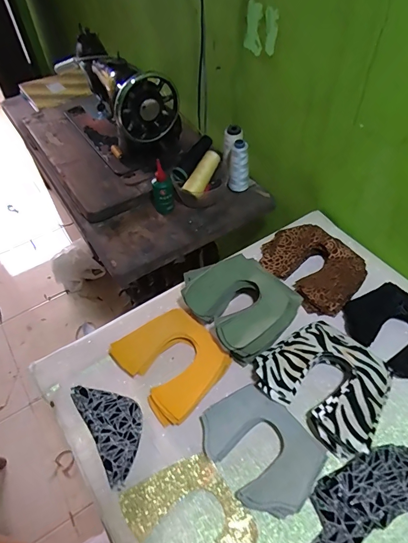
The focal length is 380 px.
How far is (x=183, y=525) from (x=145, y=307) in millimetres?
324

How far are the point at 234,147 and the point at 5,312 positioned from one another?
1.26m

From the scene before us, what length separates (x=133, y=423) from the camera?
52.9 cm

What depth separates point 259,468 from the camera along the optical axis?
51.1cm

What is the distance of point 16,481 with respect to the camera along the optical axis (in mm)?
1153

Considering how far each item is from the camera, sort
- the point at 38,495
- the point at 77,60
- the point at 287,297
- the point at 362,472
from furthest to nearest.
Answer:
the point at 38,495 > the point at 77,60 > the point at 287,297 > the point at 362,472

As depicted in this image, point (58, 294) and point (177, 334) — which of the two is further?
point (58, 294)

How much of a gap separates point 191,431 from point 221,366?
0.324 ft

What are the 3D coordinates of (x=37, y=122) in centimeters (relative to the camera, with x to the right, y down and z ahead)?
(-45.3, -40.6, 103.9)

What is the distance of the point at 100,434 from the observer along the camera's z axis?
20.35 inches

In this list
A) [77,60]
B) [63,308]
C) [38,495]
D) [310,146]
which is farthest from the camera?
[63,308]

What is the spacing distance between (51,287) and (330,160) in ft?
4.14

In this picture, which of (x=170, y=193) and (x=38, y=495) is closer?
(x=170, y=193)

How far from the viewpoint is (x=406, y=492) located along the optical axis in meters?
0.44

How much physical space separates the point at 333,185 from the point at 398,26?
10.79 inches

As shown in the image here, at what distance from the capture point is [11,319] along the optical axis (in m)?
1.50

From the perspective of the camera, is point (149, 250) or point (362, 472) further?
point (149, 250)

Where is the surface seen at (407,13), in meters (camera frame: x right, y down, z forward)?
(0.257, -0.326, 0.480)

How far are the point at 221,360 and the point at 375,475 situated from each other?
9.46 inches

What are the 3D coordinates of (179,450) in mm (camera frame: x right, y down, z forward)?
(-33, 244, 515)

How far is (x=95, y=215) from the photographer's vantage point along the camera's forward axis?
0.80 meters

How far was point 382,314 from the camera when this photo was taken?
60.0 cm

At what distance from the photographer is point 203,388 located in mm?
549
